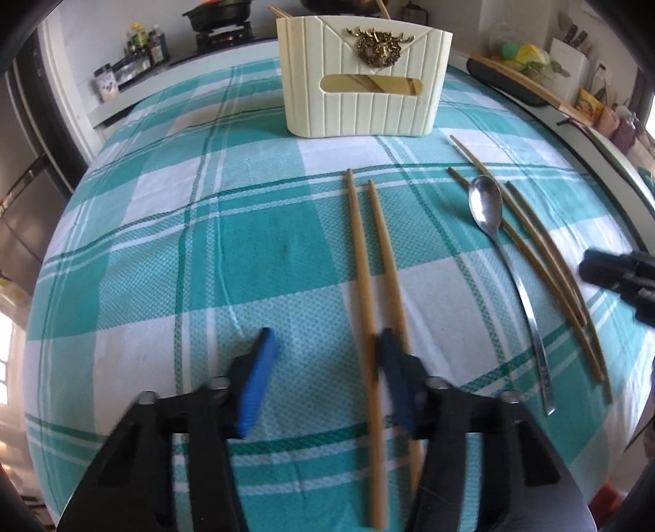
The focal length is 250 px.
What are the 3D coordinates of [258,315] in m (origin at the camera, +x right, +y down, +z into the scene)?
(-0.036, 0.024, 0.134)

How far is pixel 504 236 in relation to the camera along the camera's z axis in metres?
0.161

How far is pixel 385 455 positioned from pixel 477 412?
57 millimetres

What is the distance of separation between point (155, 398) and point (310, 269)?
108 mm

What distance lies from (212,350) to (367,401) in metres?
0.084

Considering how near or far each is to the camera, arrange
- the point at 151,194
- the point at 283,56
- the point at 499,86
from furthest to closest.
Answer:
the point at 499,86
the point at 151,194
the point at 283,56

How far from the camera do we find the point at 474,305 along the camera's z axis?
0.433ft

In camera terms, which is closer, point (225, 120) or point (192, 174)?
point (192, 174)

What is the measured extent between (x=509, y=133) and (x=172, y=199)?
454 mm

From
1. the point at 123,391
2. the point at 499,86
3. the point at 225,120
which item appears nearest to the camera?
the point at 123,391

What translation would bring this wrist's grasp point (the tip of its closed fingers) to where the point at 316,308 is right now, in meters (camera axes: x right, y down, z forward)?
(-0.005, -0.014, 0.005)

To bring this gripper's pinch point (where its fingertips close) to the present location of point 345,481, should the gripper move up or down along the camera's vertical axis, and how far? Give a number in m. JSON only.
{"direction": "down", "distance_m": 0.063}

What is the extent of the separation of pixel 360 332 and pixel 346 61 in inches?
8.30

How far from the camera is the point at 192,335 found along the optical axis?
0.414ft

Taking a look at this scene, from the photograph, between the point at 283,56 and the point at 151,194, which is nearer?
the point at 283,56

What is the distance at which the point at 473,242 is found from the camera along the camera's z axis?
6.22 inches

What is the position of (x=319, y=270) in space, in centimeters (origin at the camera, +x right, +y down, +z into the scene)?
(-0.3, 0.0, 14.8)

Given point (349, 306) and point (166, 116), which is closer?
point (349, 306)

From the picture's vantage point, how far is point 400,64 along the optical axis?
160mm

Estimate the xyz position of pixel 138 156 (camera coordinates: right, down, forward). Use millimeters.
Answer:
(-247, -152, 242)

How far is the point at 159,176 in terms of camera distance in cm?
20.9

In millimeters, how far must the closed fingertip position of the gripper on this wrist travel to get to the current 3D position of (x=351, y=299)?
25

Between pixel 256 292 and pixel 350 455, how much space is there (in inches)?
3.97

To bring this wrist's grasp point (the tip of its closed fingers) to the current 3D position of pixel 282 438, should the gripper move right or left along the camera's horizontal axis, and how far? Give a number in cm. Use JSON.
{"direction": "left", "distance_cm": 2.0}

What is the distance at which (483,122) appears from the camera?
277 millimetres

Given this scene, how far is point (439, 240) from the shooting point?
0.521ft

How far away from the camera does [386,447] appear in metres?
0.096
